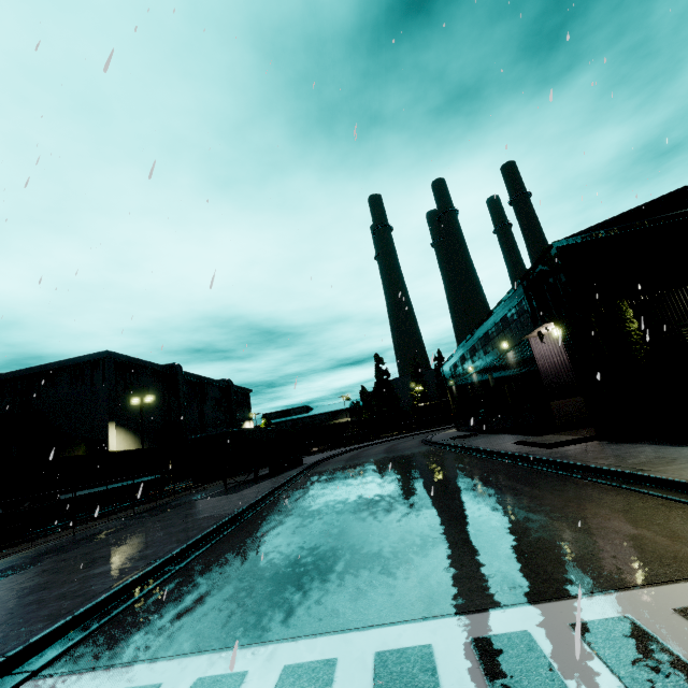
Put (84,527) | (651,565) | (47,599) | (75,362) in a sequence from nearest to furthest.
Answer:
(651,565)
(47,599)
(84,527)
(75,362)

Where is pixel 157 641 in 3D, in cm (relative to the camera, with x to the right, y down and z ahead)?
(-272, 433, 501)

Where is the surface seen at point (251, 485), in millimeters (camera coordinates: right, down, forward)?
(-6221, 9458, 23016)

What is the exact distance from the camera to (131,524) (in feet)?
58.0

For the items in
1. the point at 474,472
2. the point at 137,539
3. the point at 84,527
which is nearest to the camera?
the point at 137,539

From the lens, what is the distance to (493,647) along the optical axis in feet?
11.7

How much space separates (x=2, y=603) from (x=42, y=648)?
3554 mm

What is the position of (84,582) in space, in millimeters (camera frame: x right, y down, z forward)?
(-5875, 5389, 7785)

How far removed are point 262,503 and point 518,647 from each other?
13821 millimetres

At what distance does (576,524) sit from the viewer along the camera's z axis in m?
6.37

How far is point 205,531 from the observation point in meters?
10.6

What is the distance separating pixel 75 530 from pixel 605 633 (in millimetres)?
22273

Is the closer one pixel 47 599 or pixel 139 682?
pixel 139 682

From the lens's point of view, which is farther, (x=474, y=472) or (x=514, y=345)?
(x=514, y=345)

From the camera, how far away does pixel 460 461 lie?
56.4 feet

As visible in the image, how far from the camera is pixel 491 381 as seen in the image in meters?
25.3

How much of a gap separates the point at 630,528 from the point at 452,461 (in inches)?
490

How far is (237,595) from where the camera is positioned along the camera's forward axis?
20.1 feet

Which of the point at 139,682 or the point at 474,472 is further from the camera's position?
the point at 474,472

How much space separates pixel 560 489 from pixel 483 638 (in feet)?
21.4

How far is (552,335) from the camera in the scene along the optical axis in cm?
1800

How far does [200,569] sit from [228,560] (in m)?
0.62

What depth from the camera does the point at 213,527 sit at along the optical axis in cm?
1110
